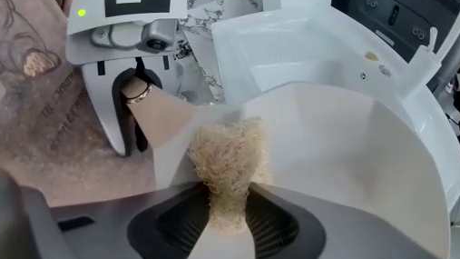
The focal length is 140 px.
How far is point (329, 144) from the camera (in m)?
0.166
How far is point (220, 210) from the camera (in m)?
0.099
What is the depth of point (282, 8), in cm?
41.7
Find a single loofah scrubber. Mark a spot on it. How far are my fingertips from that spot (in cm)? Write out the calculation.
Where the fingertips would meet: at (222, 179), depth ≈ 10.7 cm
Single loofah scrubber: at (228, 153), depth ≈ 9.5 cm
Forward = object depth - fingertip depth = 9.5 - 10.7 = -1.2 cm
Right of the fingertips ≈ 0.5 cm
Down from the fingertips ≈ -2.6 cm
Straight-line distance = √(forward² + right² + down²) = √((-1.2)² + 0.5² + (-2.6)²) = 2.9 cm
